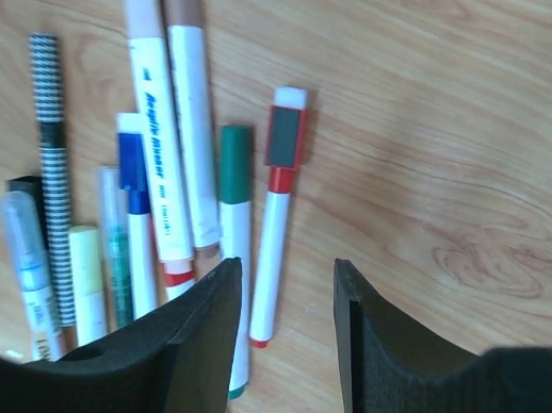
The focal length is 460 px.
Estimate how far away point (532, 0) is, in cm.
15.9
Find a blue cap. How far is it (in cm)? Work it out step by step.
Pixel: (131, 158)
Edge pixels: (128, 133), (137, 214)
Size in the image = √((137 − 128)² + (214 − 133)²) = 81 px
True size ≈ 3.4 cm
Distance = focal length × true size ÷ size in the image = 460 × 3.4 ÷ 81 = 19.3 cm
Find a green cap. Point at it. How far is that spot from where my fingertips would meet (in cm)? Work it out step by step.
Where the fingertips would meet: at (286, 269), depth ≈ 14.9 cm
Green cap: at (234, 159), depth ≈ 18.1 cm
Forward = object depth − fingertip depth = 18.1 − 14.9 = 3.2 cm
Right of the fingertips ≈ -2.2 cm
Down from the fingertips ≈ -3.9 cm
Straight-line distance = √(forward² + right² + down²) = √(3.2² + (-2.2)² + (-3.9)²) = 5.5 cm
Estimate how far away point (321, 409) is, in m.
0.214
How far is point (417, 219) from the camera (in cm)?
18.4
